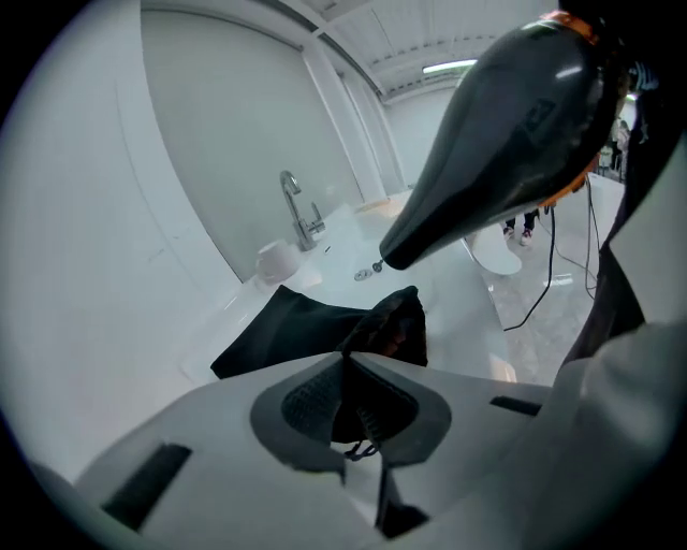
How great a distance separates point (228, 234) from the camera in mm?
488

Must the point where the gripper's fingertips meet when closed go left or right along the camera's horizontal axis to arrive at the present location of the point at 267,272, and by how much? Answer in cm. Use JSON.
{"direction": "left", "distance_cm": 20.7}

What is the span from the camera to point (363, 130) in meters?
1.360

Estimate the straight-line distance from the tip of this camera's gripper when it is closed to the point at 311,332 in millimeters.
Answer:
145

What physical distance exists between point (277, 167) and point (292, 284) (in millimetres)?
653

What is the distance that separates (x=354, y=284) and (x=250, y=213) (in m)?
0.486

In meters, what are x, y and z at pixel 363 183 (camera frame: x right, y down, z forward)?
(0.224, -0.967, 1.595)

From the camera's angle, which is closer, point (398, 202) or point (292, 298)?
point (292, 298)

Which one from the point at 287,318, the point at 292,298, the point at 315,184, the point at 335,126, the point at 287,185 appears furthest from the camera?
the point at 335,126

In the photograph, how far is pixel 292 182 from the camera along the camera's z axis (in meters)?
0.369

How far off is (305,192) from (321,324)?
84.0 cm

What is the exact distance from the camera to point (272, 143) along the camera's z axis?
0.659 m

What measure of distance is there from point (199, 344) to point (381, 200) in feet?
3.164

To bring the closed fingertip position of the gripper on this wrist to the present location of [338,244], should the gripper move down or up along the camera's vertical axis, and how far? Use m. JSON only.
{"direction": "up", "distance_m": 0.166}

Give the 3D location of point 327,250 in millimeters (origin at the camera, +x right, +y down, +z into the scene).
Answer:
(-50, -79, 559)

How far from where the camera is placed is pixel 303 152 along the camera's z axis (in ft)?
2.846

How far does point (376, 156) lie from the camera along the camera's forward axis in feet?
7.292

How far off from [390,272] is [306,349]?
381 millimetres

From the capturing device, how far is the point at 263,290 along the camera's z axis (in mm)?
404

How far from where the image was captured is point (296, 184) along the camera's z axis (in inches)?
14.57

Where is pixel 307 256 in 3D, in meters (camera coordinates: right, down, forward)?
(-0.115, -0.057, 0.526)

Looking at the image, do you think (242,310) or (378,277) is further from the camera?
(378,277)

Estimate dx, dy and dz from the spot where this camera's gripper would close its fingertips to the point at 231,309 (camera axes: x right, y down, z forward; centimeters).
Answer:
(-27.6, 3.5, 23.3)

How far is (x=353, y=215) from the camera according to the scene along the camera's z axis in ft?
2.768

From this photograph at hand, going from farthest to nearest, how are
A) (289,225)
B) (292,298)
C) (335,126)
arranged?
1. (335,126)
2. (289,225)
3. (292,298)

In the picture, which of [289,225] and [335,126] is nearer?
[289,225]

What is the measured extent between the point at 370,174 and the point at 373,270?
1.417 meters
